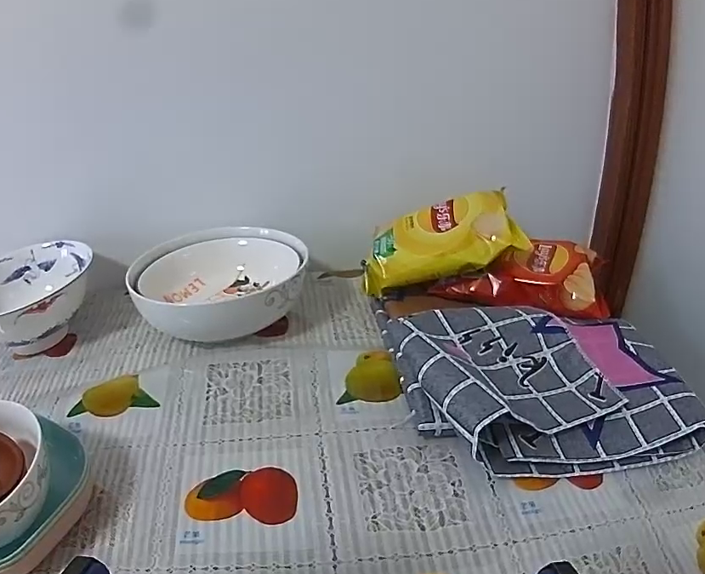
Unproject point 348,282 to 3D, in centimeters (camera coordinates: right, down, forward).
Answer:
(-0.5, -0.6, 64.7)

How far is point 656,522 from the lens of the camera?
32.5cm

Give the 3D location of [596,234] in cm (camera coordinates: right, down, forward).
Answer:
(35.5, -9.3, 71.5)

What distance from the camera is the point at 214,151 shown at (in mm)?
604

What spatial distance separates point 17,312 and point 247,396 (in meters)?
0.255

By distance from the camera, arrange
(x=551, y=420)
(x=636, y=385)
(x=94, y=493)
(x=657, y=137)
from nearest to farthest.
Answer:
(x=94, y=493) → (x=551, y=420) → (x=636, y=385) → (x=657, y=137)

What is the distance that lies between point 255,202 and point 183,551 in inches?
17.12

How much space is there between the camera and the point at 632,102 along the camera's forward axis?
60.1 cm

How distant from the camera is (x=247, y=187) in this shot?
0.629 meters

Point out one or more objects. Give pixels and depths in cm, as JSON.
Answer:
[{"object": "large white bowl", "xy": [217, 307], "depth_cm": 46.5}, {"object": "blue-patterned bowl", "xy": [24, 289], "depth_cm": 57.5}, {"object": "folded checked cloth", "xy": [551, 383], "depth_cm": 43.0}]

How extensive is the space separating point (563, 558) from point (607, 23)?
0.649m

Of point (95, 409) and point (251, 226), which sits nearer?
point (95, 409)

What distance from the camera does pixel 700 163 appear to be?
531 mm

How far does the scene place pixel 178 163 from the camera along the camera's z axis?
0.602m

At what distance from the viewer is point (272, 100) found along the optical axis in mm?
590

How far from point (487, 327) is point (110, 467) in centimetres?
35.0

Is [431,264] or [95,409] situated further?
[431,264]

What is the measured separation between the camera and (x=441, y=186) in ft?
2.188
